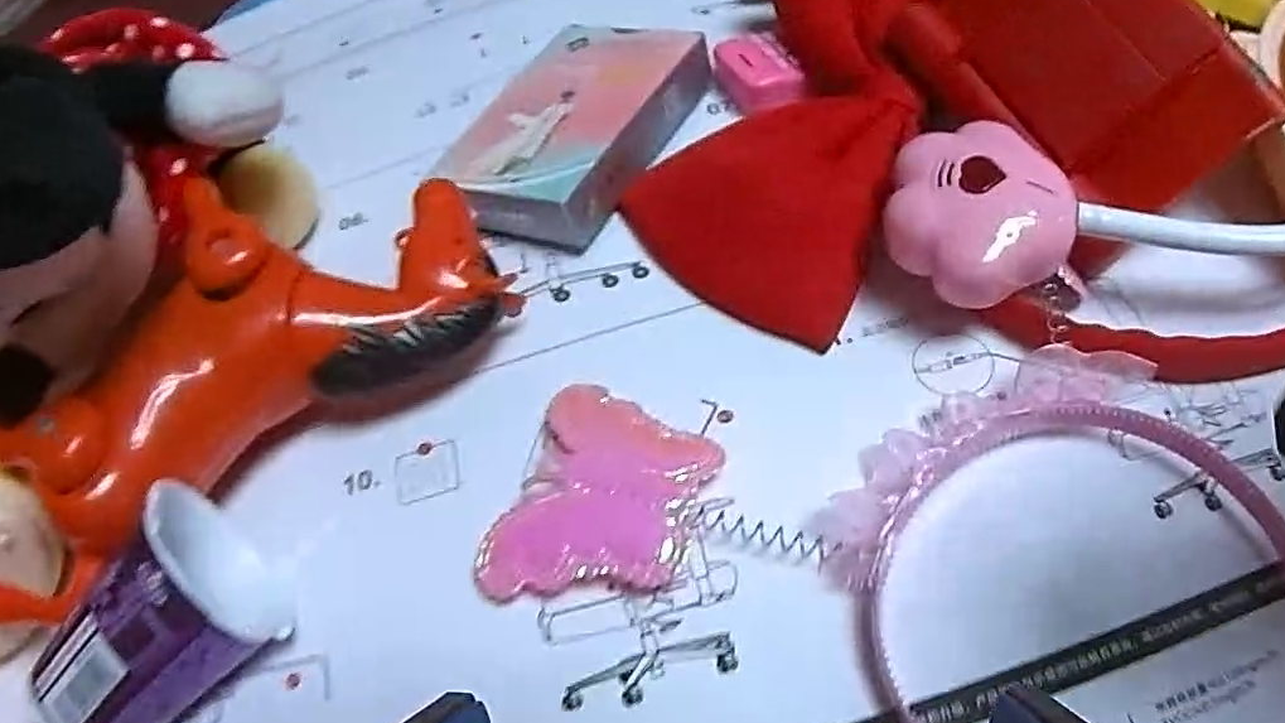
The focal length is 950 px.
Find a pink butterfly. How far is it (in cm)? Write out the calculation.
Location: (594, 512)
Edge pixels: (561, 595), (648, 413)
Span in the image = sqrt((648 - 561)**2 + (595 - 413)**2) = 202 px
Physical span ~ 5.2 cm
Depth = focal length * physical span / span in the image = 950 * 5.2 / 202 = 24.5 cm
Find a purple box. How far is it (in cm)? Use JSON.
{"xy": [140, 664], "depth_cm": 18.2}
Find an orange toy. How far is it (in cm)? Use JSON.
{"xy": [266, 355], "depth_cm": 22.2}
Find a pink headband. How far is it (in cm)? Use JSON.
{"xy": [1111, 582], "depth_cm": 20.9}
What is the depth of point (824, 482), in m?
0.230
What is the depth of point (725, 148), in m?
0.261
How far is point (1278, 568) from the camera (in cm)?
20.6
